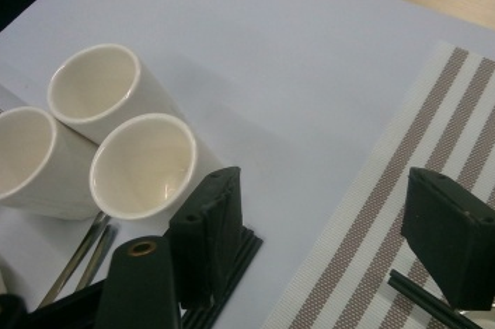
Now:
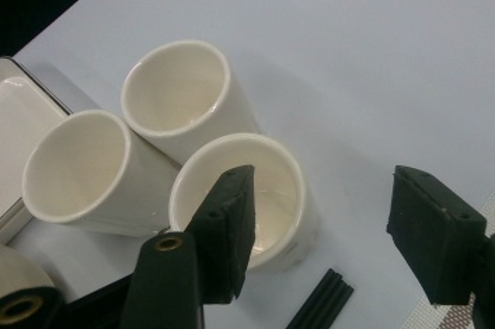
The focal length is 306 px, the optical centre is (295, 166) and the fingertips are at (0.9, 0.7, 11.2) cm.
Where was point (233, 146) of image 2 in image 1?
[142, 123]
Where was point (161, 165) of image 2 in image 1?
[87, 150]
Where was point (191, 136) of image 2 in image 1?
[109, 120]
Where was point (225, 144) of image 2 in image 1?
[136, 124]
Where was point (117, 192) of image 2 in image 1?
[43, 171]
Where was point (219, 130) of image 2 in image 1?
[133, 113]
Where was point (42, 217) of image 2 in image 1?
out of view
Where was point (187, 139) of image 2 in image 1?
[106, 123]
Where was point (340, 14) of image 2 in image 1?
[251, 17]
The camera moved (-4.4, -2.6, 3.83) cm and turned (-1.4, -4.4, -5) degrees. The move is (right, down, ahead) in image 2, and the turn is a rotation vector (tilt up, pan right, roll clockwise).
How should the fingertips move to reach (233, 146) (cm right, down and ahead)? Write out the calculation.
Same point in image 1: (142, 123)
Lens distortion: small
Without the rotation = (142, 123) rotated by (1.4, 4.4, 5) degrees = (174, 105)
Parallax in x = 174 - 233 = -59 px
Pixels from centre = 174 - 295 = -121 px
Depth = (focal length · move right - pixels from centre · move ahead) / parallax = (306 · (-4.4) - (-121) · 3.83) / (-59) = (-1346.4 - (-463.43)) / (-59) = -882.97 / (-59) = 15.0 cm
Right of the camera = (x - centre x) · depth / focal length = (233 - 295) · 15.0 / 306 = -3.0 cm
Down from the camera = (y - centre y) · depth / focal length = (146 - 166) · 15.0 / 306 = -1.0 cm
Offset = (right, down, depth) - fingertips = (-3.0, -1.0, 15.0) - (0.9, 0.7, 11.2) = (-3.9, -1.7, 3.8) cm
Between the fingers? no
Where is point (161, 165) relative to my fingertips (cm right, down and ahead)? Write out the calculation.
Same point in image 1: (87, 150)
Lens distortion: small
Without the rotation = (87, 150) rotated by (1.4, 4.4, 5) degrees = (122, 127)
Parallax in x = 122 - 161 = -39 px
Pixels from centre = 122 - 295 = -173 px
Depth = (focal length · move right - pixels from centre · move ahead) / parallax = (306 · (-4.4) - (-173) · 3.83) / (-39) = (-1346.4 - (-662.59)) / (-39) = -683.81 / (-39) = 17.5 cm
Right of the camera = (x - centre x) · depth / focal length = (161 - 295) · 17.5 / 306 = -7.7 cm
Down from the camera = (y - centre y) · depth / focal length = (165 - 166) · 17.5 / 306 = -0.1 cm
Offset = (right, down, depth) - fingertips = (-7.7, -0.1, 17.5) - (0.9, 0.7, 11.2) = (-8.6, -0.8, 6.3) cm
Between the fingers? no
